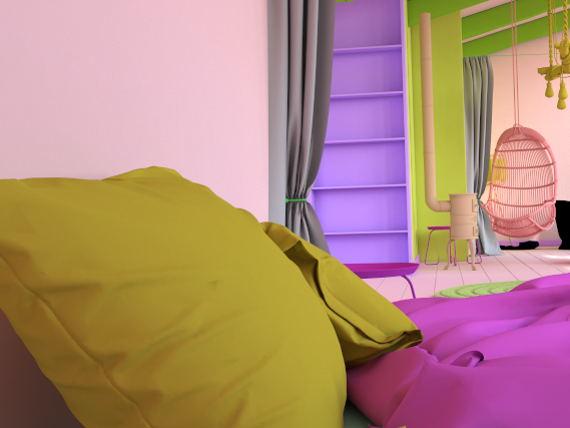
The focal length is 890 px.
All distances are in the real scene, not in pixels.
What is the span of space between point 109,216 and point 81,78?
33.5 inches

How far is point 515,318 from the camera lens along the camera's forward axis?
8.05 ft

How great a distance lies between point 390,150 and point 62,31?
24.1 ft

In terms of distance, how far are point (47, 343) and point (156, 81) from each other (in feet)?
4.92

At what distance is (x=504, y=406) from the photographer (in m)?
1.42

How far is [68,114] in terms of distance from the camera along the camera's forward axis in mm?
2087

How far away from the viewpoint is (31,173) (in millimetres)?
1890

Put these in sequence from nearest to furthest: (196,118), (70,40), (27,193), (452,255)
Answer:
(27,193)
(70,40)
(196,118)
(452,255)

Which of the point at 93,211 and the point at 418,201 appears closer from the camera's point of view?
the point at 93,211

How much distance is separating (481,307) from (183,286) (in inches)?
49.1

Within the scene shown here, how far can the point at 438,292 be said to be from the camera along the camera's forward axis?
267 inches

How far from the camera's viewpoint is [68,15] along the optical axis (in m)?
2.11

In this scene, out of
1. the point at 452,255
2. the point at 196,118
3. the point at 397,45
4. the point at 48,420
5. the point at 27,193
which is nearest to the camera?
the point at 27,193

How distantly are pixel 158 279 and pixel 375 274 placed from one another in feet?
7.12

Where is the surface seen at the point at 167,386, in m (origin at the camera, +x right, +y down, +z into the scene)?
(-0.18, 0.26, 1.35)

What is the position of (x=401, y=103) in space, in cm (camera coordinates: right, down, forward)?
(121, -115, 922)

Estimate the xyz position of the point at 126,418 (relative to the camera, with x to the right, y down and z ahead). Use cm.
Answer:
(-24, 31, 137)

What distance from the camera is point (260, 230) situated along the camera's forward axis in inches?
70.9

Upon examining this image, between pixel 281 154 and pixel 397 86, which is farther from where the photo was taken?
pixel 397 86

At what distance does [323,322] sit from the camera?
172cm

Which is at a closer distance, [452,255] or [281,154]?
[281,154]

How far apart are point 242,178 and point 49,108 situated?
1917 millimetres

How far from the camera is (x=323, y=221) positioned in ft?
30.8
